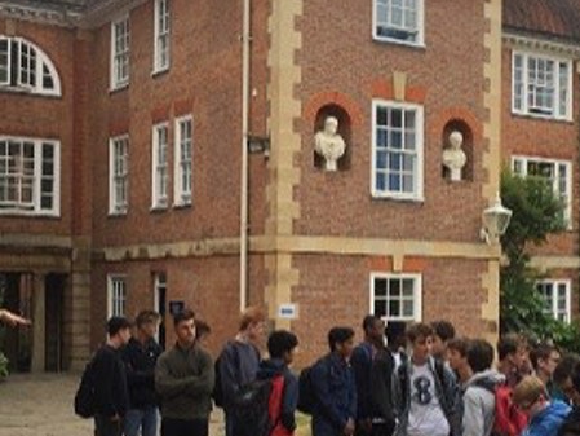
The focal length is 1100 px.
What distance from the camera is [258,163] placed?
73.1 feet

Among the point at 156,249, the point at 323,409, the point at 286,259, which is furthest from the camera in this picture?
the point at 156,249

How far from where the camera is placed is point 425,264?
76.5 feet

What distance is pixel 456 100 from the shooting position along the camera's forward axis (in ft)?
79.2

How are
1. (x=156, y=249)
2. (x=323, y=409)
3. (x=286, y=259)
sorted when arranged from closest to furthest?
(x=323, y=409)
(x=286, y=259)
(x=156, y=249)

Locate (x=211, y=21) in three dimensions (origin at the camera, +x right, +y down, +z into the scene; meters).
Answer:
(-1.69, -4.28, 24.52)

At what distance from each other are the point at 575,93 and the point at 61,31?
1420 cm

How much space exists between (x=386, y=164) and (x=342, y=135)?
1.19m

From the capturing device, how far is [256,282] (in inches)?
871

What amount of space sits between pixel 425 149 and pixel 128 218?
8361 millimetres

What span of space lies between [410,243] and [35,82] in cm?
1200

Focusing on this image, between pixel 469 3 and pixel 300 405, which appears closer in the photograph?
pixel 300 405

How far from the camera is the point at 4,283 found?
120 feet

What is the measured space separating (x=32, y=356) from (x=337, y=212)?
36.7ft

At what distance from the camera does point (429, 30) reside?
2387 cm

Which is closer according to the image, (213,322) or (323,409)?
(323,409)

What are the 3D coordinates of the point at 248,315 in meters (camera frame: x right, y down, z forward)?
(-0.36, 0.85, 9.73)

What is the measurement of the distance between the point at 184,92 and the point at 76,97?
18.9 feet

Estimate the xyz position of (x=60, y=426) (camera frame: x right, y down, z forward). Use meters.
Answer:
(-3.60, 3.28, 17.59)

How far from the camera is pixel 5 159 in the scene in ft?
95.7

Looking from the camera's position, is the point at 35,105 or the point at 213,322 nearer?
the point at 213,322

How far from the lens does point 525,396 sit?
6.87 metres

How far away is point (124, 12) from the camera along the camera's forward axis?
28.8 m
